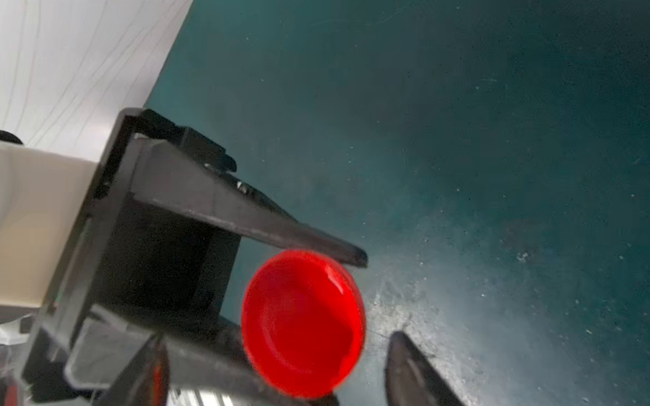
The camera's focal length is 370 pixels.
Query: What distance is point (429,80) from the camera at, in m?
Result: Around 0.289 metres.
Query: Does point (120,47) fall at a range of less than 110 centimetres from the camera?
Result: Yes.
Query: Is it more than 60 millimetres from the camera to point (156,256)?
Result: Yes.
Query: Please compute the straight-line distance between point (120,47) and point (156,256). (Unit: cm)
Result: Around 50.4 centimetres.
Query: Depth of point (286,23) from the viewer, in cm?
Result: Around 38.2 centimetres.
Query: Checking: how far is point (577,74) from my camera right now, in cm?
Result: Around 23.9 centimetres.
